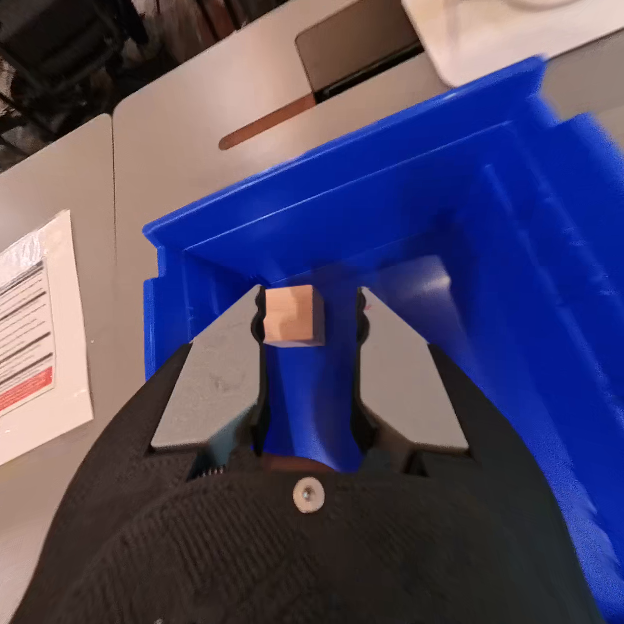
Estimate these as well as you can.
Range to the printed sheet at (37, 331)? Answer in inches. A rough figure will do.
12in
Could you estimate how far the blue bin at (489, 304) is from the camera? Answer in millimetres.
184mm
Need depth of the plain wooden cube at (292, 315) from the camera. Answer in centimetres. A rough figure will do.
18cm
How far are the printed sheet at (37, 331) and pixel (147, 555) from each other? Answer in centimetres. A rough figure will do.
41cm
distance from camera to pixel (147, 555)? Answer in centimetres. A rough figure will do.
4cm
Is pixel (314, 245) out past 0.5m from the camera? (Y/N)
N
